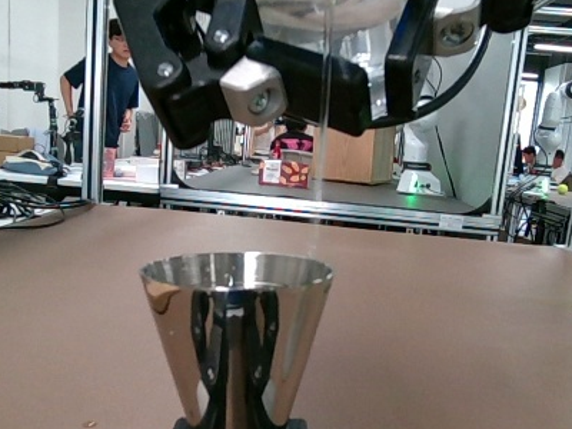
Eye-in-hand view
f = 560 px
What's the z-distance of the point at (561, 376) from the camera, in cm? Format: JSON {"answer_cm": 51.7}
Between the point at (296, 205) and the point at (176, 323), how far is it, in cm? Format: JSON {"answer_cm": 184.2}
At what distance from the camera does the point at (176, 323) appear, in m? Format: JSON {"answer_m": 0.114}
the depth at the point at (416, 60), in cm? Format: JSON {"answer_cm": 22.3}
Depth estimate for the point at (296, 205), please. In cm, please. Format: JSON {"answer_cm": 195.4}
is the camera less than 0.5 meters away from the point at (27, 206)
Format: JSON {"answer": false}
